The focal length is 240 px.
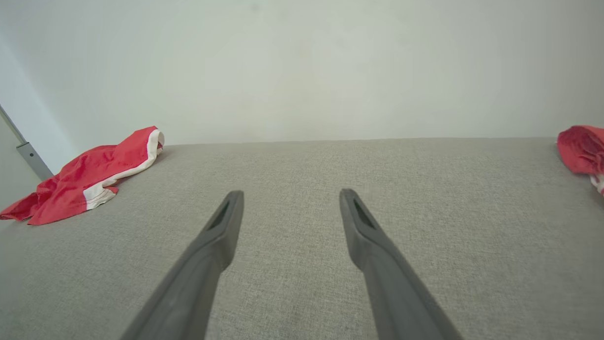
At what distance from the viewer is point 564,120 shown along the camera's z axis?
44.4 centimetres

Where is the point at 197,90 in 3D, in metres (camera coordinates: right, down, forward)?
(-0.279, -0.213, 0.655)

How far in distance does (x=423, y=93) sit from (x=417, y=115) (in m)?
0.046

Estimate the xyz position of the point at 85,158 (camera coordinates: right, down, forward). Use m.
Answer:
(-0.446, -0.024, 0.479)

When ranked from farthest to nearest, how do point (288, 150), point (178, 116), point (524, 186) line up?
point (178, 116) > point (288, 150) > point (524, 186)

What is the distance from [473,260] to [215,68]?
2.104 feet

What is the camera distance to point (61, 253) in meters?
0.273

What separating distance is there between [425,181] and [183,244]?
0.275m

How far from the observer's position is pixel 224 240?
0.080 m

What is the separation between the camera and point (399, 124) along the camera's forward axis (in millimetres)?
542

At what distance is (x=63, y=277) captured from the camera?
0.239 m

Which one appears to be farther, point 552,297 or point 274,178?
point 274,178

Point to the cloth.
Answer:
(587, 154)

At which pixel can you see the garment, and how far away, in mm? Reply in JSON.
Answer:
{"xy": [85, 176], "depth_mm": 455}

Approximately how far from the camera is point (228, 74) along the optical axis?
0.608m

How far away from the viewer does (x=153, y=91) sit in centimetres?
69.9

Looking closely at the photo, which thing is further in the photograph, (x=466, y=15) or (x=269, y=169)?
(x=466, y=15)

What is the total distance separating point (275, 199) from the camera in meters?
0.284

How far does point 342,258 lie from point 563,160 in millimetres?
298
